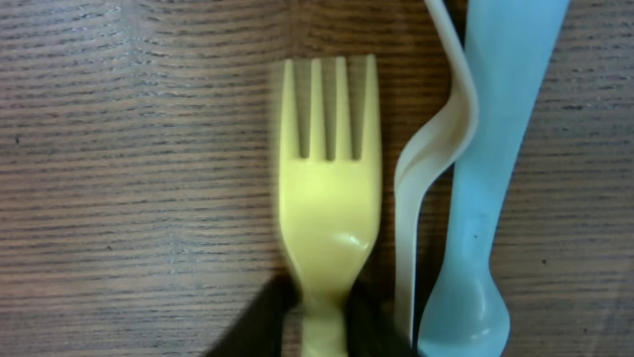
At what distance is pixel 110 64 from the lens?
7.4 centimetres

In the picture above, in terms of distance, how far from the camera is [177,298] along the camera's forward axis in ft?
0.32

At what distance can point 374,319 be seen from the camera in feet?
0.22

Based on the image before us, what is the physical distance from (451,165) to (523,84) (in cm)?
2.4

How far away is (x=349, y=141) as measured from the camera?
76mm

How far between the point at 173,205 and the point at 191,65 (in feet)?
0.12

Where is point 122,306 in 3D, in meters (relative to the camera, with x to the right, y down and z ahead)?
(-0.061, 0.040, 0.099)

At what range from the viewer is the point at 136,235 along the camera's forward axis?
90 mm

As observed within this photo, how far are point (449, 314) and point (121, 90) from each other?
0.10m

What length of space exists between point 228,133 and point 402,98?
0.143 ft

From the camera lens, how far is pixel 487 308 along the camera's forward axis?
0.09 metres

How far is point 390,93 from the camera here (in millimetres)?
77

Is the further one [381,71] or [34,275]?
[34,275]

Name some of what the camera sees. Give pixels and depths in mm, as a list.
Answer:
- white utensil (418, 197): 77 mm
- yellow fork (327, 218): 79 mm

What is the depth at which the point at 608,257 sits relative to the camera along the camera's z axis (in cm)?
9.3

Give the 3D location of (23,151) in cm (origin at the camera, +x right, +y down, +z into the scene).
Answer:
(-7.5, -0.7, 8.2)
